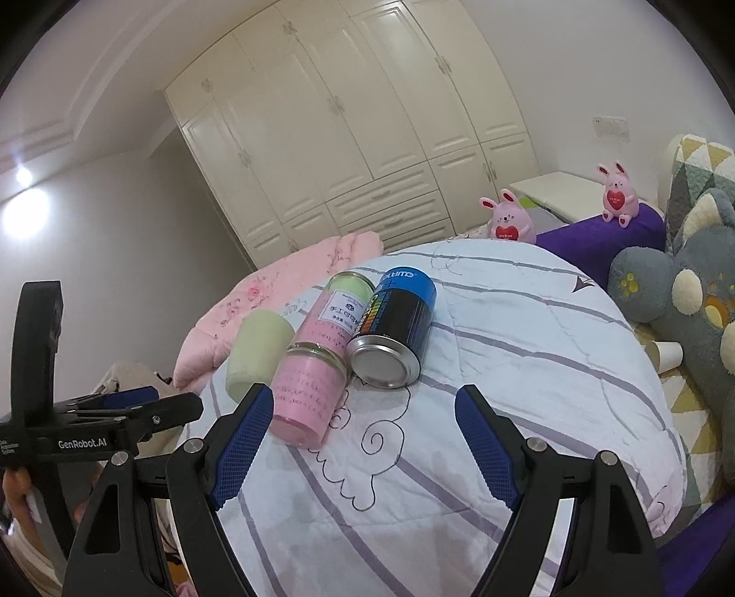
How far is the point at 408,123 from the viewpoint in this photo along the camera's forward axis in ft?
5.051

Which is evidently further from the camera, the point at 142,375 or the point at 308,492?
the point at 142,375

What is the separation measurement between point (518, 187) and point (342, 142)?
116.9 cm

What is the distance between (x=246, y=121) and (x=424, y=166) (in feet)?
4.392

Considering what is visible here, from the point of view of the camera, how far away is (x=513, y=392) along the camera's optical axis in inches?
6.90

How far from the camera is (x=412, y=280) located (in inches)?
10.45

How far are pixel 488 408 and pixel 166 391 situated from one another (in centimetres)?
99.1

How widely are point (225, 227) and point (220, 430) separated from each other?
3886 mm

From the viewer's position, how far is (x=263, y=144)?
170.4 cm

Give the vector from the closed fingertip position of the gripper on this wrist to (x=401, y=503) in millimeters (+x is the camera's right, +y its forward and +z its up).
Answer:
(23, 18, -81)

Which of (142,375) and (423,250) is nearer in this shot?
(423,250)

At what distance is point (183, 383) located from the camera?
3.457 feet

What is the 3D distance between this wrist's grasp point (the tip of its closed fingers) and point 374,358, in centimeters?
9.0

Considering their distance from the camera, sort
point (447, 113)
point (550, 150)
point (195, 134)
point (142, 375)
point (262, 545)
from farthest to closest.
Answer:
point (195, 134)
point (447, 113)
point (550, 150)
point (142, 375)
point (262, 545)

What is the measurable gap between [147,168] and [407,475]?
3642 mm

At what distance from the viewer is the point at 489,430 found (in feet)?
0.262

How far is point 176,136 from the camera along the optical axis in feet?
7.076

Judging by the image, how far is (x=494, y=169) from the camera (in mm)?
1608

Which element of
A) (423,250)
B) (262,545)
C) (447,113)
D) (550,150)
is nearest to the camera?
(262,545)

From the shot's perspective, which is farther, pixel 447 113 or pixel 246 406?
pixel 447 113

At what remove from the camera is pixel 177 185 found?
2603 millimetres

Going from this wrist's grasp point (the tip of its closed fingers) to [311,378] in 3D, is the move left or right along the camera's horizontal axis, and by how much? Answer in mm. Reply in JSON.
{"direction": "left", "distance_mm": 43}

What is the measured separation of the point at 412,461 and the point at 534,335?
0.462 feet

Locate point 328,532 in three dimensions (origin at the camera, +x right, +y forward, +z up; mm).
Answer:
(-23, 145, -143)

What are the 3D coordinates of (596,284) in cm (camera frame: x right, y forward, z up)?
(23.6, 21.4, 3.1)

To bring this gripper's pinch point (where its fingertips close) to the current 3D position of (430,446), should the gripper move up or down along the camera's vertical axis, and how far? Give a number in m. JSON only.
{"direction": "down", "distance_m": 0.053}

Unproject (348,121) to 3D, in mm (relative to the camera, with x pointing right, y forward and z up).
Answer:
(-94, 1576, 1291)
